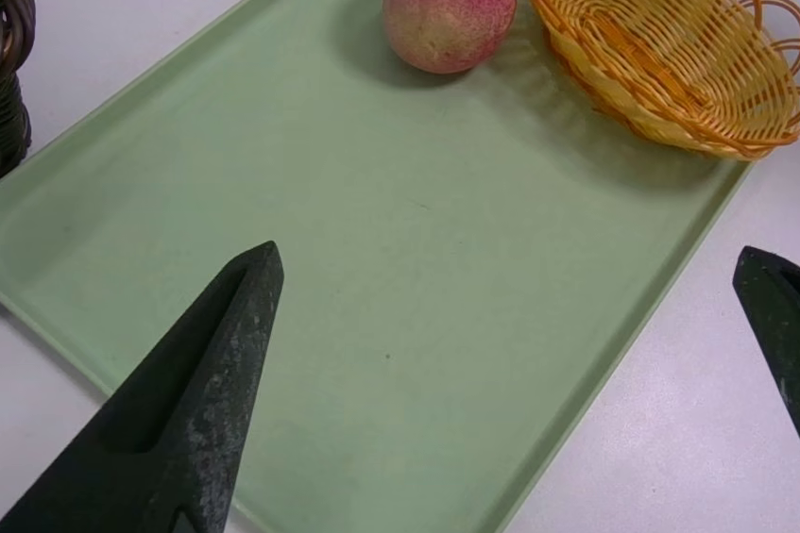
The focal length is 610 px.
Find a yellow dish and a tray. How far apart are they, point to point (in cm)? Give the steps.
Yellow dish: at (673, 45), depth: about 35.3 cm
Tray: at (388, 318), depth: about 28.9 cm
Difference across the image: about 22.2 cm
Depth difference = 35.3 - 28.9 = 6.4 cm
Total distance = sqrt(difference across the image^2 + depth difference^2) = sqrt(22.2^2 + 6.4^2) = 23.1 cm
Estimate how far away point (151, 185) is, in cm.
29.1
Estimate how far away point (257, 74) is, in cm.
31.9
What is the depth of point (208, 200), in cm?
29.4
